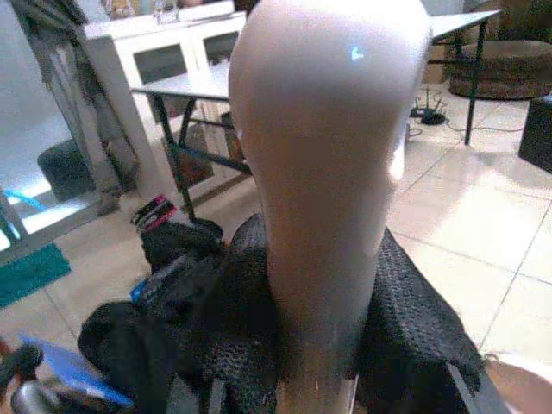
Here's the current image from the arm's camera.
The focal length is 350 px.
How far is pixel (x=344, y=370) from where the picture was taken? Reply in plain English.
I'd estimate 2.7 inches.
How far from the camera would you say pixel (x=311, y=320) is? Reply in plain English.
Roughly 2.4 inches.
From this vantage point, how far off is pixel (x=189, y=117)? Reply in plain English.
47.2 inches or so.
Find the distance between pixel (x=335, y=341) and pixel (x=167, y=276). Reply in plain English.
My estimate is 38.0 inches.
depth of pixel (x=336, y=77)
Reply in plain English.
It's 2.3 inches away.
